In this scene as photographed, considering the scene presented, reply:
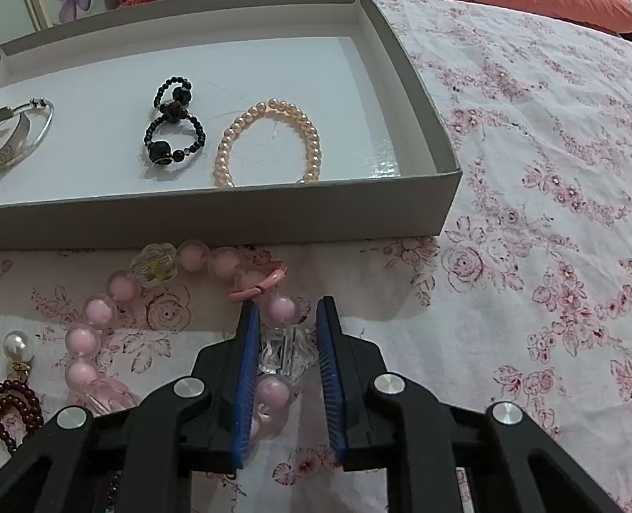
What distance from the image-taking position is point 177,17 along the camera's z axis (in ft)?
0.786

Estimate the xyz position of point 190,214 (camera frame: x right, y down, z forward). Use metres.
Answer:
(-0.042, -0.014, 0.126)

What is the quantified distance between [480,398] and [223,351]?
0.084m

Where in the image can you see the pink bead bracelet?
(119, 291)

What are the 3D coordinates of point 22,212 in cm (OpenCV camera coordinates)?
(-11.2, -1.4, 11.7)

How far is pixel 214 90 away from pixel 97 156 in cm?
7.9

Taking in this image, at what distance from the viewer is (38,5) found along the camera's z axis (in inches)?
39.00

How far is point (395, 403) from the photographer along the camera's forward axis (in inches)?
2.97

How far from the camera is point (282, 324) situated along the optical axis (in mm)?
130

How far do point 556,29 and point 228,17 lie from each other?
329mm

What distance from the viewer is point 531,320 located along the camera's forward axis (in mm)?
130

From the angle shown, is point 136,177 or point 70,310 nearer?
point 70,310

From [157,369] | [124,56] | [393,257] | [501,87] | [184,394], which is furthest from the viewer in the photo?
[124,56]

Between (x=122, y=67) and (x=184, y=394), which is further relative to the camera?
(x=122, y=67)

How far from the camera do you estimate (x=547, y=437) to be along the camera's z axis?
62 mm

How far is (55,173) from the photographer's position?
171 mm

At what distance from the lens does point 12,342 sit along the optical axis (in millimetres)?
111

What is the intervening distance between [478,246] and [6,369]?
0.198 m
